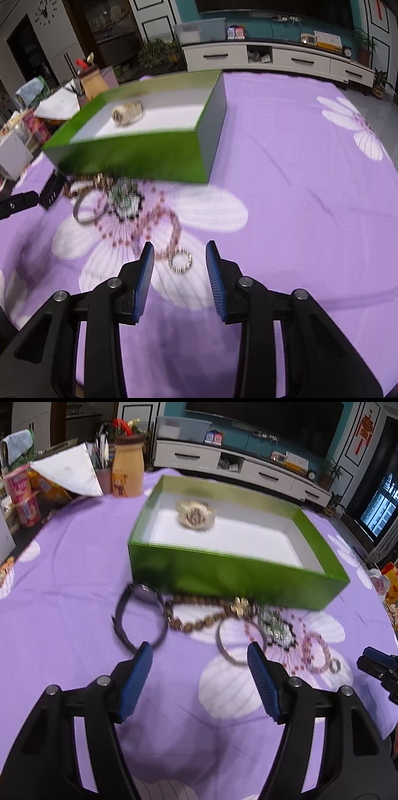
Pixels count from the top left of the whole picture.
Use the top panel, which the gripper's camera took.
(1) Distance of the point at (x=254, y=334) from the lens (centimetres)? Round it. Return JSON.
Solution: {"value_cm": 5}
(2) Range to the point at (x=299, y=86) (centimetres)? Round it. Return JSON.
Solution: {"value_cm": 36}
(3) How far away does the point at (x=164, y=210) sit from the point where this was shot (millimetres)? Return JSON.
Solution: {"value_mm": 204}
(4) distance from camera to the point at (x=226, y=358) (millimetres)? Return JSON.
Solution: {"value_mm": 109}
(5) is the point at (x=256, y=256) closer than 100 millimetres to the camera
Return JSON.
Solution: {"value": false}
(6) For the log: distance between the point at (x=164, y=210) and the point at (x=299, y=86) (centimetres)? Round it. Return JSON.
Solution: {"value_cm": 44}
